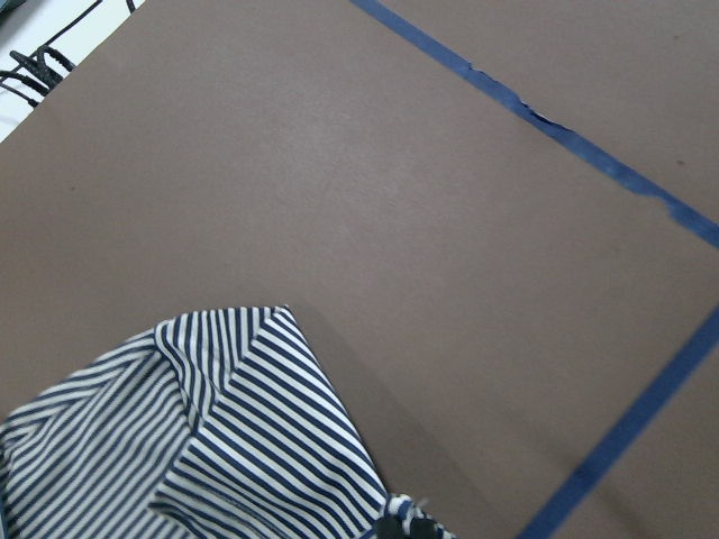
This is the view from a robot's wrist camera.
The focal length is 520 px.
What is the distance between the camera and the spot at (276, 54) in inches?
13.1
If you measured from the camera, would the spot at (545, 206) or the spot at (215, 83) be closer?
spot at (545, 206)
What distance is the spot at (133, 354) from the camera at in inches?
11.2
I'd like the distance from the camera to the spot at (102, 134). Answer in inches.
13.6
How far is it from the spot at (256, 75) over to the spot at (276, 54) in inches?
0.8
